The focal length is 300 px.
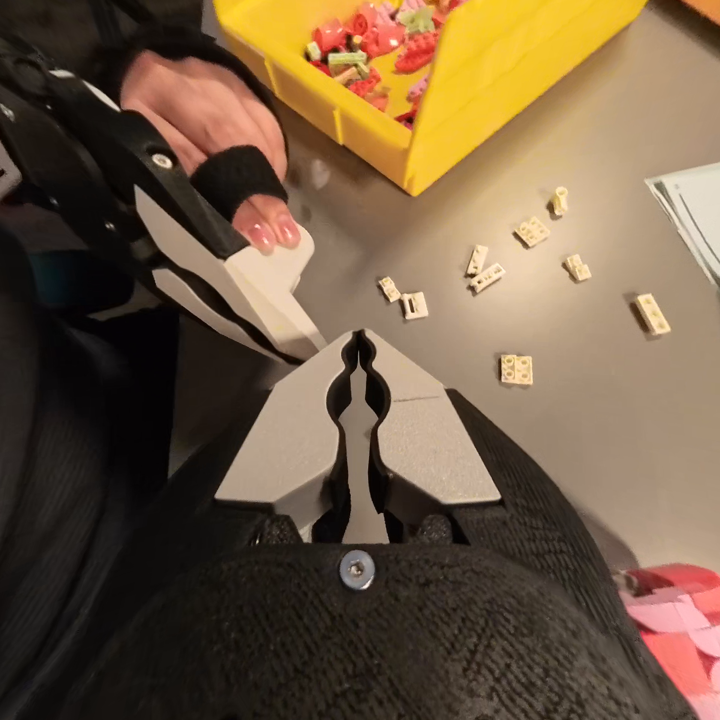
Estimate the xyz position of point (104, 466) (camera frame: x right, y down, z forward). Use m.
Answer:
(-0.173, 0.072, 0.204)

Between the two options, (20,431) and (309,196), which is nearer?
(20,431)

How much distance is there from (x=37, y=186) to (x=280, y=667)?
213mm

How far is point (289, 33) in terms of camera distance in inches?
10.06

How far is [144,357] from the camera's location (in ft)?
0.980

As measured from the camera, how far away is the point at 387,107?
0.818ft

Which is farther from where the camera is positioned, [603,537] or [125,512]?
[125,512]

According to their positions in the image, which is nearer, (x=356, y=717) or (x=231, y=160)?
(x=356, y=717)

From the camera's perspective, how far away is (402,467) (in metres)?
0.072

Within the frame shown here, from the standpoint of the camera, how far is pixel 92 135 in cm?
10.1

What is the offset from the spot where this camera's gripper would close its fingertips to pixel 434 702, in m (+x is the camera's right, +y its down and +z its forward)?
(0.010, 0.056, -0.116)

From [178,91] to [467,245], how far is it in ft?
0.569

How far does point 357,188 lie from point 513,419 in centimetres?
19.7

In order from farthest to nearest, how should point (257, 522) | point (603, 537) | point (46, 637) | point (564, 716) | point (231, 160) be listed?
point (46, 637) → point (603, 537) → point (231, 160) → point (257, 522) → point (564, 716)

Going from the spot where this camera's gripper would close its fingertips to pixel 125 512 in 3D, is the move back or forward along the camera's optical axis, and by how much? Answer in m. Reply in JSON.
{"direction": "forward", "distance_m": 0.067}

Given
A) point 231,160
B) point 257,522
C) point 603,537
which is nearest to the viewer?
point 257,522

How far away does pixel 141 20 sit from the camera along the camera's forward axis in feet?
3.655

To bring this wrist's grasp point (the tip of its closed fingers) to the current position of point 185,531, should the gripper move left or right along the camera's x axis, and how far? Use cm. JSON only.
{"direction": "left", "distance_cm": 3.4}

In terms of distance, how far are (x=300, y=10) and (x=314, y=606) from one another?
38.9 centimetres

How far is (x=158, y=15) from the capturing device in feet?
4.798

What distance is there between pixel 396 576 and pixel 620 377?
189 millimetres

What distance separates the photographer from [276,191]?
13.2cm

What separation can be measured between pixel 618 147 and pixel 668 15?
159 millimetres

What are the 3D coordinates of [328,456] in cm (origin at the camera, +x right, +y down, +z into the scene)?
(-0.8, 2.4, 7.5)

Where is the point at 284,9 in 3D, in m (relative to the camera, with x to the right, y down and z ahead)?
(-0.061, -0.282, 0.243)

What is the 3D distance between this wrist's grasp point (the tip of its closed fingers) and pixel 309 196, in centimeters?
14.4

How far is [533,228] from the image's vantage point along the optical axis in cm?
20.2
